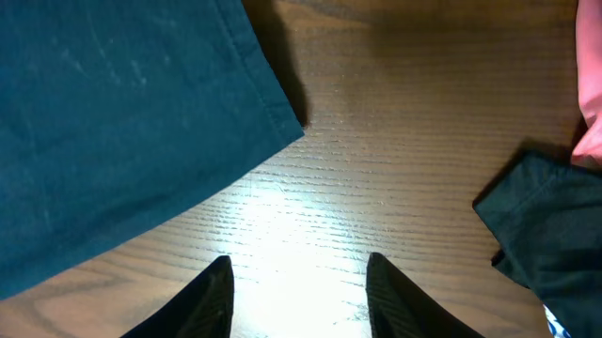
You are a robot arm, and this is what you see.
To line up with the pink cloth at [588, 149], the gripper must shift right.
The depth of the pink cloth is 15.9cm.
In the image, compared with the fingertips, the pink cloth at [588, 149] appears higher.
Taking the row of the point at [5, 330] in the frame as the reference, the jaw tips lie above it.
